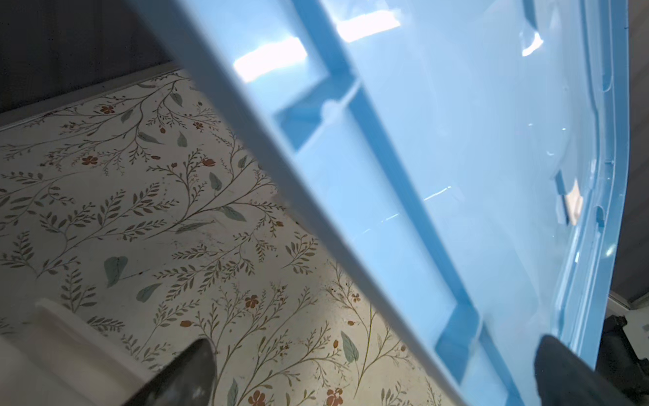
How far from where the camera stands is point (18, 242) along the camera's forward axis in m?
0.357

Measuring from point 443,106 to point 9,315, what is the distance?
38.6 cm

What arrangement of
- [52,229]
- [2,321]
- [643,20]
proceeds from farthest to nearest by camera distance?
1. [643,20]
2. [52,229]
3. [2,321]

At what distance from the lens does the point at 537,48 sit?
119 millimetres

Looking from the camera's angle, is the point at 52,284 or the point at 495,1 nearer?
the point at 495,1

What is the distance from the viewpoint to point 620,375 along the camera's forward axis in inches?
13.46

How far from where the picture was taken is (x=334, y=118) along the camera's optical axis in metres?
0.057

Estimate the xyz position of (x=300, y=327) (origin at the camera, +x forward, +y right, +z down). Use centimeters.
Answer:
(39.0, -2.2, 12.6)

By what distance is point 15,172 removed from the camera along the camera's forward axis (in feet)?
1.303

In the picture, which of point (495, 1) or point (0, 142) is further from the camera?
point (0, 142)

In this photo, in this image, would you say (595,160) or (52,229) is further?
(52,229)

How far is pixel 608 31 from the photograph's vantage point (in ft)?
0.562

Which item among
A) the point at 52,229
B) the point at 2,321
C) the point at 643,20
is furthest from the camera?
the point at 643,20

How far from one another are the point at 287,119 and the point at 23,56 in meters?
0.542

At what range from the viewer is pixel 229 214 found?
451 mm

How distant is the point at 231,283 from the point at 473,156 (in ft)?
1.149

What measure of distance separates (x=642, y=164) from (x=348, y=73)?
0.700 m

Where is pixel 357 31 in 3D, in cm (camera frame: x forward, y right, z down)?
(5.8, 0.6, -3.0)

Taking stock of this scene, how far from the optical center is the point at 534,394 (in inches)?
4.75

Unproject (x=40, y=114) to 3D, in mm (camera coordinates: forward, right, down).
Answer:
(456, -343, -106)

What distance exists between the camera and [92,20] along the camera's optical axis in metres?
0.477

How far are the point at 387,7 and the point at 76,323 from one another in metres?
0.201

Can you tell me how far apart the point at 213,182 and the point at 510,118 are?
16.65 inches
